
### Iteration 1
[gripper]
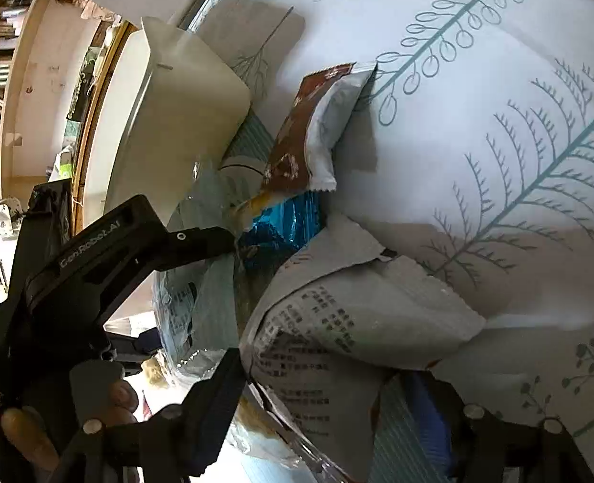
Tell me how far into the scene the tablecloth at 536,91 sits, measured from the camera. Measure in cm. It's roughly 7.7 centimeters from the lens.

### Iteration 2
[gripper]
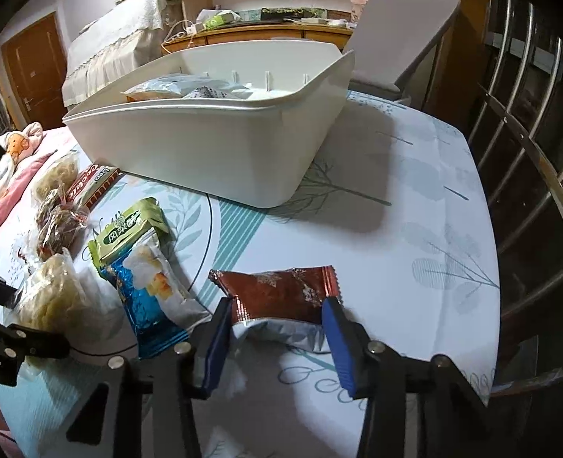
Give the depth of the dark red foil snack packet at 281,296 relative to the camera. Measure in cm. 11.1 centimeters from the camera.
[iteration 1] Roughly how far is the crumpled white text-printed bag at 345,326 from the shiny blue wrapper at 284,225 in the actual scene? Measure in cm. Estimated: 6.4 centimeters.
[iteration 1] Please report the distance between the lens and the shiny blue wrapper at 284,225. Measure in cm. Around 14.0 centimeters.
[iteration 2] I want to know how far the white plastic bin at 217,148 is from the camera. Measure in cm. Estimated at 12.6 centimeters.
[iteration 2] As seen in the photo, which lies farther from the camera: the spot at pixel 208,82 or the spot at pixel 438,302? I'd go with the spot at pixel 208,82.
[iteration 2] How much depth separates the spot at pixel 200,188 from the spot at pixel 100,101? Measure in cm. The spot at pixel 100,101 sits 3.9 centimeters further back.
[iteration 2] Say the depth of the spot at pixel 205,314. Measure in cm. It's about 11.7 centimeters away.
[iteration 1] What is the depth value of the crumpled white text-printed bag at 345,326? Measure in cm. About 9.2 centimeters from the camera.
